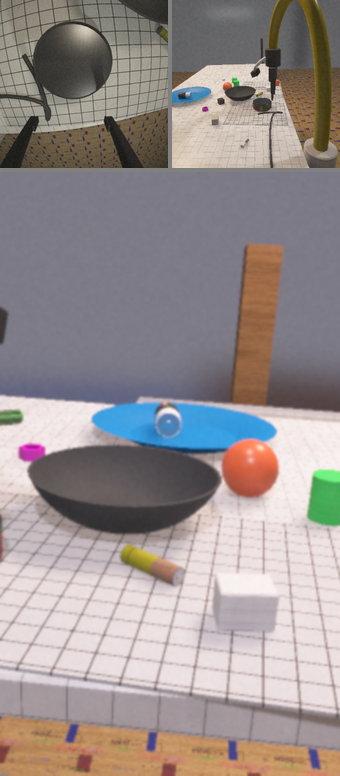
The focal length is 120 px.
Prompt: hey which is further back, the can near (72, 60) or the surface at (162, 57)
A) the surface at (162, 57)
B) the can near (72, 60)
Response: A)

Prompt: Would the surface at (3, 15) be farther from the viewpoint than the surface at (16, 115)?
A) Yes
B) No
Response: B)

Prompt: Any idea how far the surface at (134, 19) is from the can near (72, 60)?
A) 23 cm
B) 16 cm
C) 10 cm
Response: C)

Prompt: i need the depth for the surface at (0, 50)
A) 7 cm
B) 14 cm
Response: B)

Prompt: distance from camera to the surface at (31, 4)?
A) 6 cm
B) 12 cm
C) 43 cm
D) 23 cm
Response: B)

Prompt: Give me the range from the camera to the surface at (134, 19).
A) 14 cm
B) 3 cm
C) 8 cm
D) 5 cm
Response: A)

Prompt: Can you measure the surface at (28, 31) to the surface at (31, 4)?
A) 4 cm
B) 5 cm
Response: A)

